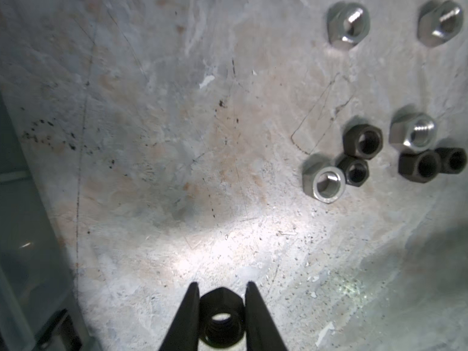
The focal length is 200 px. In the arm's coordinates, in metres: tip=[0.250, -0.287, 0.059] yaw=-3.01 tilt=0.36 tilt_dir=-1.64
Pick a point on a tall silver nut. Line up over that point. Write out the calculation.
Tall silver nut: pixel (441, 22)
Where the gripper would land: (218, 291)
Gap right in the picture ≈ 0.150 m
Gap up in the picture ≈ 0.137 m
Picture right, in the arm's axes = (cos(yaw), sin(yaw)) = (cos(-3.01), sin(-3.01)) = (-0.991, -0.131)
Picture up, in the arm's axes = (-sin(yaw), cos(yaw)) = (0.131, -0.991)
Move = gap right × picture right + gap up × picture up = 0.150 × (-0.991, -0.131) + 0.137 × (0.131, -0.991) = (-0.131, -0.155) m
Goal = tip + move = (0.250, -0.287) + (-0.131, -0.155) = (0.119, -0.442) m
Distance to move = √((-0.131)² + (-0.155)²) = 0.203 m
Lined up already (within 0.02 m)? 0.203 ≥ 0.02, so no
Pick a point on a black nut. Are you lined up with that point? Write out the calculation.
Black nut: pixel (363, 137)
Where the gripper would land: (218, 291)
Gap right in the picture ≈ 0.108 m
Gap up in the picture ≈ 0.068 m
Picture right, in the arm's axes = (cos(yaw), sin(yaw)) = (cos(-3.01), sin(-3.01)) = (-0.991, -0.131)
Picture up, in the arm's axes = (-sin(yaw), cos(yaw)) = (0.131, -0.991)
Move = gap right × picture right + gap up × picture up = 0.108 × (-0.991, -0.131) + 0.068 × (0.131, -0.991) = (-0.098, -0.082) m
Goal = tip + move = (0.250, -0.287) + (-0.098, -0.082) = (0.152, -0.369) m
Distance to move = √((-0.098)² + (-0.082)²) = 0.128 m
Lined up (within 0.02 m)? 0.128 ≥ 0.02, so no
